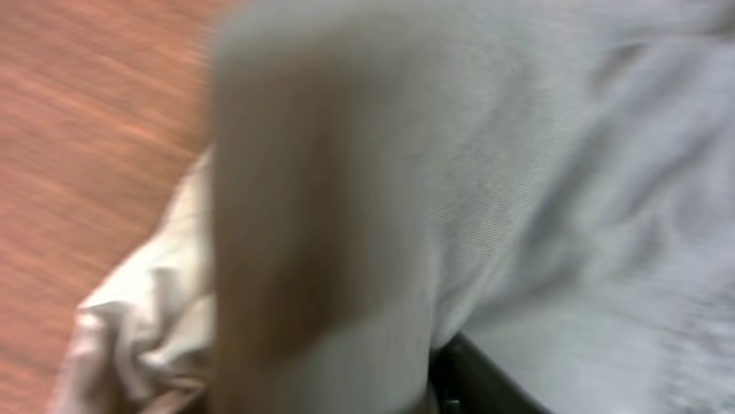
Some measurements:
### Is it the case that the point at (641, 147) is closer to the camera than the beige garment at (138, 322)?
No.

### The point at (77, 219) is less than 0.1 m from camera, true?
No.

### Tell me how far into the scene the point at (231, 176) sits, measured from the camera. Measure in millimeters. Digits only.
170

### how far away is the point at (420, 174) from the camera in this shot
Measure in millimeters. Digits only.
168

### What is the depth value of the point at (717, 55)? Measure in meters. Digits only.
0.178

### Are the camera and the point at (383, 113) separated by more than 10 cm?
Yes.

